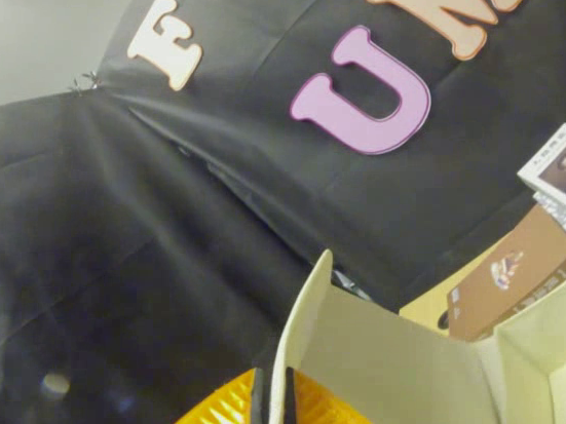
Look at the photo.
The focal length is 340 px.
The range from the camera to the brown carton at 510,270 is 46.9 cm.
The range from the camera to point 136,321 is 65.1 cm.
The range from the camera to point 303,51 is 78.6 cm.
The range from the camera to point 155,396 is 55.1 cm.
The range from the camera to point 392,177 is 83.8 cm.
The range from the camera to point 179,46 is 91.4 cm.
